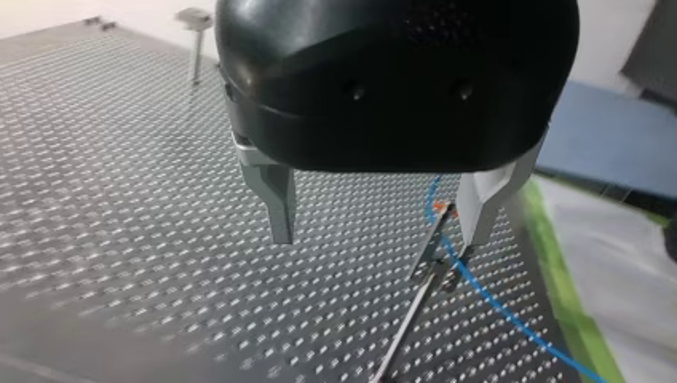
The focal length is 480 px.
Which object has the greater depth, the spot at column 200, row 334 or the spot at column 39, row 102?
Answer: the spot at column 39, row 102
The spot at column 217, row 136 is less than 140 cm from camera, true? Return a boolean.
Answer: true
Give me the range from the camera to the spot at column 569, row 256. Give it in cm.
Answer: 66.9 cm
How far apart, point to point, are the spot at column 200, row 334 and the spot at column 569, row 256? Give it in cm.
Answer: 51.7 cm
